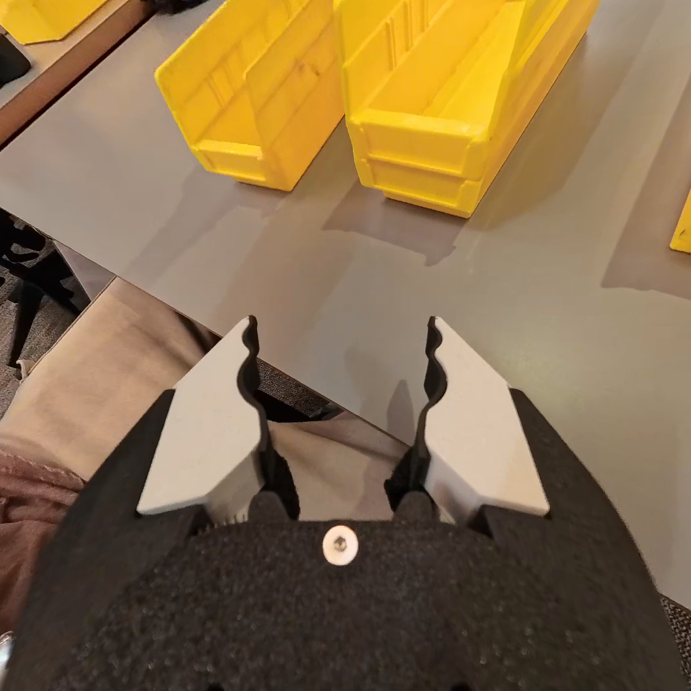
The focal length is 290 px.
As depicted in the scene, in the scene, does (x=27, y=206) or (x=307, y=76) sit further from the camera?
(x=27, y=206)

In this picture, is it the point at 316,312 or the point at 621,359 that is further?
the point at 316,312

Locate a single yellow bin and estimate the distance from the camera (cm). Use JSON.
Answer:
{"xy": [254, 112], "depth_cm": 22.5}

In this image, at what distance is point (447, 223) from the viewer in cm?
23.9

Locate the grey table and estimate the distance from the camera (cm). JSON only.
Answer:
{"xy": [486, 317], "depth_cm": 20.1}

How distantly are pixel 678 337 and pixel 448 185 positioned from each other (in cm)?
16.7

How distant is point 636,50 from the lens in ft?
0.864

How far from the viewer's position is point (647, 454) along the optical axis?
5.97 inches

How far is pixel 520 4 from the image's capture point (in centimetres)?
31.0

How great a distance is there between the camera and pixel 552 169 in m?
0.235

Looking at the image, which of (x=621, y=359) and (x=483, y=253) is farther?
(x=483, y=253)

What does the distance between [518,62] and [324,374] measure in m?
0.207

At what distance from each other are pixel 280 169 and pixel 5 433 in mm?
395

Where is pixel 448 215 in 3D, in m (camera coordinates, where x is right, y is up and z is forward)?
(0.086, 0.109, 0.242)

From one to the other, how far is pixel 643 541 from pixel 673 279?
0.508ft

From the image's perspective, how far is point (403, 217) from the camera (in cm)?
25.3

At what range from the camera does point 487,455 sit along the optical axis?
6.9 centimetres

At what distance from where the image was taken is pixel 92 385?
1.036 ft

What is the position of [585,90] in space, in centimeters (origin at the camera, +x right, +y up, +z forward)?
(21.5, 22.8, 25.9)
